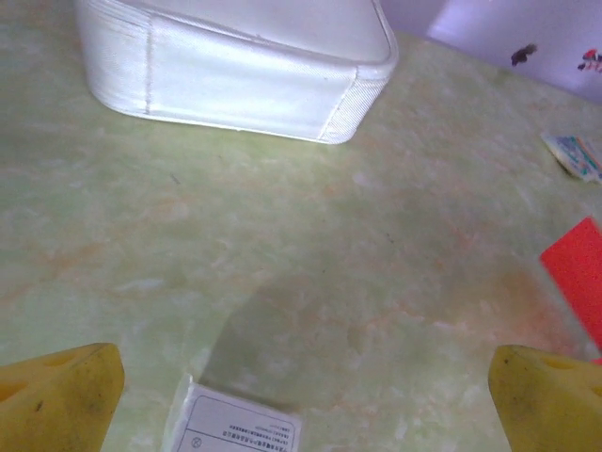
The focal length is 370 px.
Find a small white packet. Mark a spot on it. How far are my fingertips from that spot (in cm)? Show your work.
Where the fingertips would meet: pixel (305, 341), depth: about 9.5 cm
Small white packet: pixel (208, 421), depth: about 19.6 cm
Forward = object depth - fingertip depth = 19.6 - 9.5 = 10.1 cm
Right of the fingertips: about -5.1 cm
Down from the fingertips: about 7.5 cm
Total distance = sqrt(forward^2 + right^2 + down^2) = sqrt(10.1^2 + (-5.1)^2 + 7.5^2) = 13.6 cm
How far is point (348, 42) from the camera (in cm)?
29.7
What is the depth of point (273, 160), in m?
0.33
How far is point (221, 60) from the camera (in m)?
0.27
